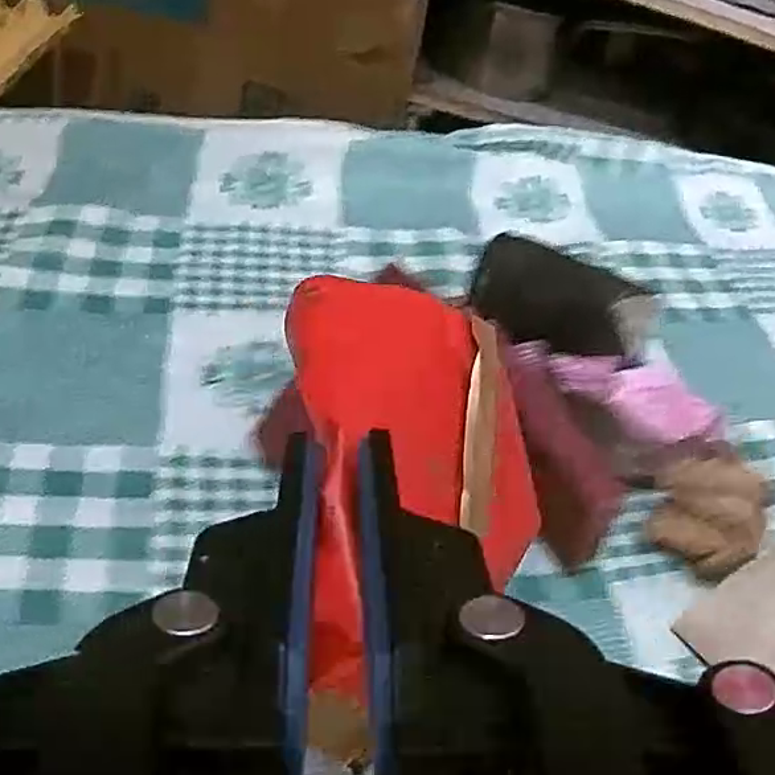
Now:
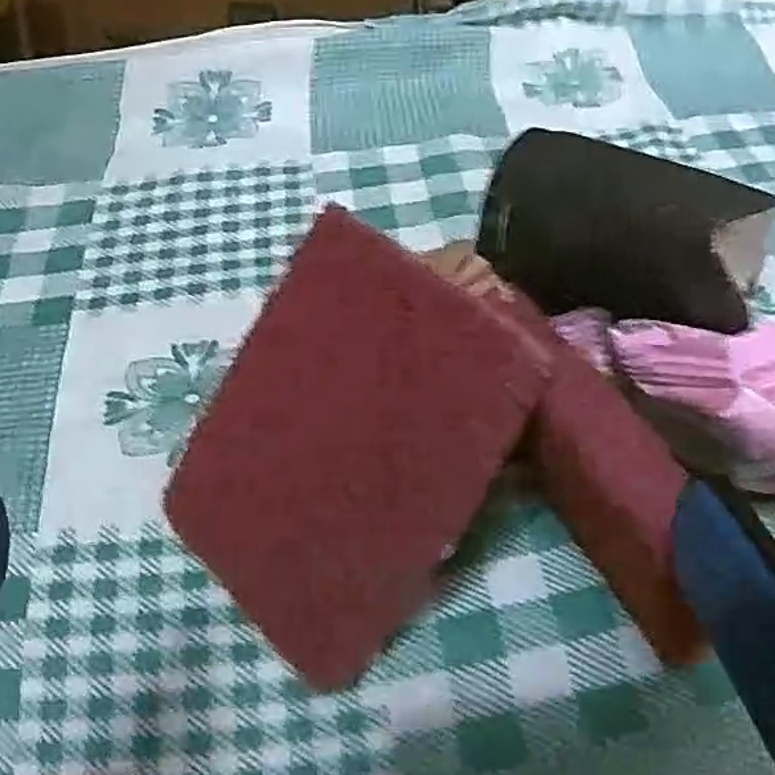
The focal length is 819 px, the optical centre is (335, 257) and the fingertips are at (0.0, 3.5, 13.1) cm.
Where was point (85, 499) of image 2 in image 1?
[192, 429]
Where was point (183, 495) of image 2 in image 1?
[268, 429]
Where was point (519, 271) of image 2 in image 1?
[493, 314]
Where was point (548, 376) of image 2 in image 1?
[514, 368]
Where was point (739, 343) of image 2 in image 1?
[626, 375]
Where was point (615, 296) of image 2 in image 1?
[551, 337]
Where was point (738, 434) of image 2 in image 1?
[619, 424]
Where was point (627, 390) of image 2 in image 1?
[554, 389]
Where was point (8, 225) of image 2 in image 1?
[116, 239]
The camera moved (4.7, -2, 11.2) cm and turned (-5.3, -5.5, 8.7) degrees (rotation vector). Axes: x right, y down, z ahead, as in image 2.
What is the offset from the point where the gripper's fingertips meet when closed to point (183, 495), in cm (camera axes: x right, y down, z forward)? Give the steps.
In image 1: (268, 429)
Lens distortion: small
Corrected for the turn = (268, 429) rotated by (5.3, 5.5, -8.7) degrees = (368, 353)
Parallax in x = 368 − 183 = 185 px
Pixels from centre = 368 − 335 = 33 px
Depth = (focal length × move right − pixels from centre × move ahead) ÷ parallax = (819 × 4.7 − 33 × 11.2) ÷ 185 = (3849.3 − 369.6) ÷ 185 = 3479.7 ÷ 185 = 18.8 cm
Right of the camera ≈ -3.7 cm
Down from the camera ≈ 5.7 cm
From the fingertips = (right, down, depth) − fingertips = (-3.7, 5.7, 18.8) − (0.0, 3.5, 13.1) = (-3.7, 2.2, 5.7) cm
Between the fingers? no
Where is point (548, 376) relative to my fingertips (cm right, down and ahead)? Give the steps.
In image 1: (514, 368)
Lens distortion: small
Corrected for the turn = (514, 368) rotated by (5.3, 5.5, -8.7) degrees = (606, 259)
Parallax in y = 259 − 376 = -117 px
Pixels from centre = 259 − 257 = 2 px
Depth = (focal length × move down − pixels from centre × move ahead) ÷ parallax = (819 × (-2) − 2 × 11.2) ÷ (-117) = (-1638 − 22.4) ÷ (-117) = -1660.4 ÷ (-117) = 14.2 cm
Right of the camera = (x − centre x) × depth ÷ focal length = (548 − 335) × 14.2 ÷ 819 = 3.7 cm
Down from the camera = (y − centre y) × depth ÷ focal length = (376 − 257) × 14.2 ÷ 819 = 2.1 cm
From the fingertips = (right, down, depth) − fingertips = (3.7, 2.1, 14.2) − (0.0, 3.5, 13.1) = (3.7, -1.4, 1.1) cm
Between the fingers? maybe
